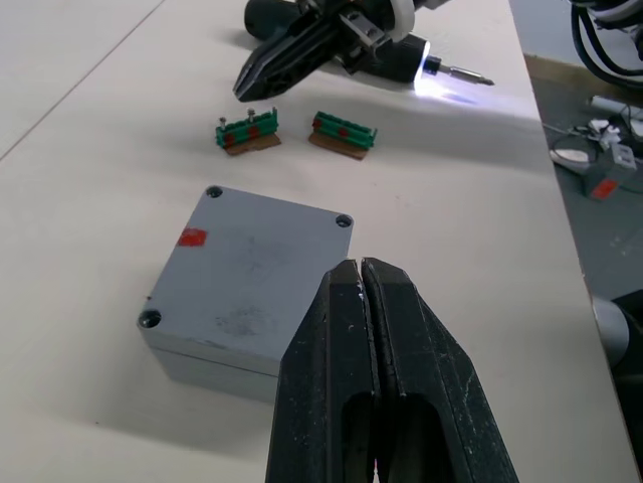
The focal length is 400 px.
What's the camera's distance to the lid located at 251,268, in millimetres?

The depth is 160 mm.

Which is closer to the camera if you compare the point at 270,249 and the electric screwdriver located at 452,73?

The closer one is the point at 270,249.

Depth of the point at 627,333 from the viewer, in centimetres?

Estimated at 32.4 cm.

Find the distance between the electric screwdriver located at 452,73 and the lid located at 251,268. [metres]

It comes to 0.334 m.

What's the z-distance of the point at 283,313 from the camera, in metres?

The point at 283,313 sits about 0.149 m away.

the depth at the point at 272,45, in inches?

The point at 272,45 sits about 10.3 in away.

